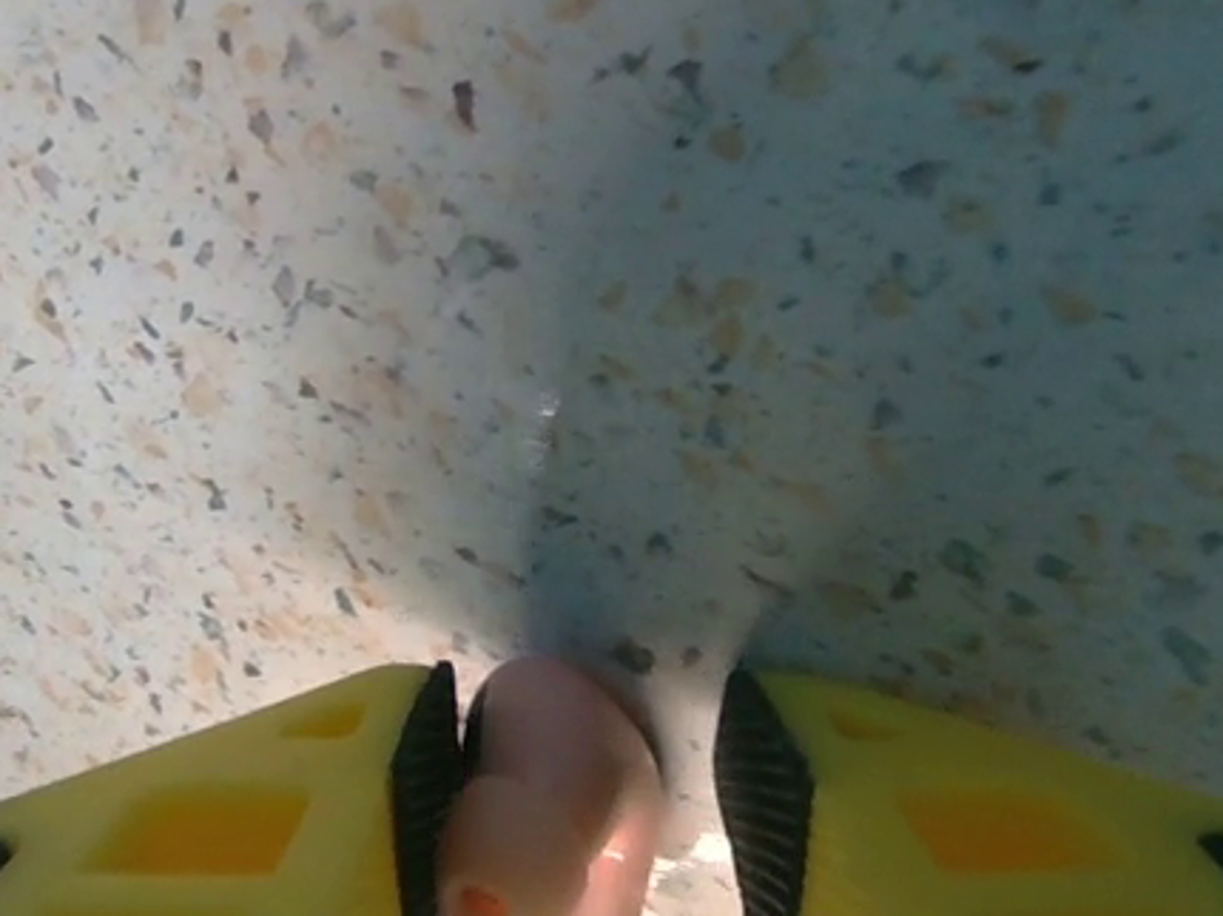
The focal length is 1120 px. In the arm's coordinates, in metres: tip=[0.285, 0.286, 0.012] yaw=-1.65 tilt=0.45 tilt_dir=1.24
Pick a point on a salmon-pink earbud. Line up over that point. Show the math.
Salmon-pink earbud: at (536, 795)
Spot straight below the gripper: (598, 721)
Error right in the picture ≈ -0.001 m
Error up in the picture ≈ 0.000 m
Picture right, in the arm's axes = (cos(yaw), sin(yaw)) = (cos(-1.65), sin(-1.65)) = (-0.079, -0.997)
Picture up, in the arm's axes = (-sin(yaw), cos(yaw)) = (0.997, -0.079)
Move = error right × picture right + error up × picture up = -0.001 × (-0.079, -0.997) + 0.000 × (0.997, -0.079) = (0.000, 0.001) m
New position = tip + move = (0.285, 0.286) + (0.000, 0.001) = (0.285, 0.287) m
Distance to move = √(0.000² + 0.001²) = 0.001 m
Already lined up (within 0.02 m)? 0.001 < 0.02, so yes
